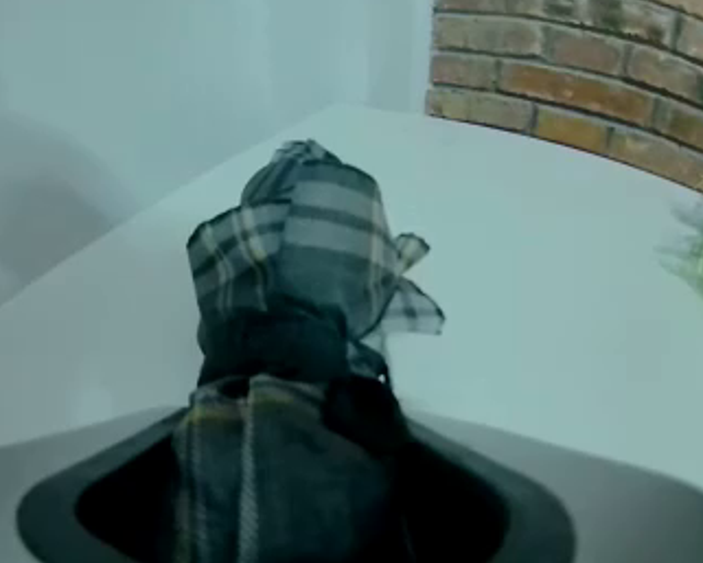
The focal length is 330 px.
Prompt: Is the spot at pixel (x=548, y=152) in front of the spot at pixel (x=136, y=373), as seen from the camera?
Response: No.

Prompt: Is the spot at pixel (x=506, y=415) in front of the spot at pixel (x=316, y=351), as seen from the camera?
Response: No.

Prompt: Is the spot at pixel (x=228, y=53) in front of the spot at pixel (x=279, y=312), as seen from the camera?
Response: No.

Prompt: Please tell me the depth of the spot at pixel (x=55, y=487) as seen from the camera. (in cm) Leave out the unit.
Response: 5.5

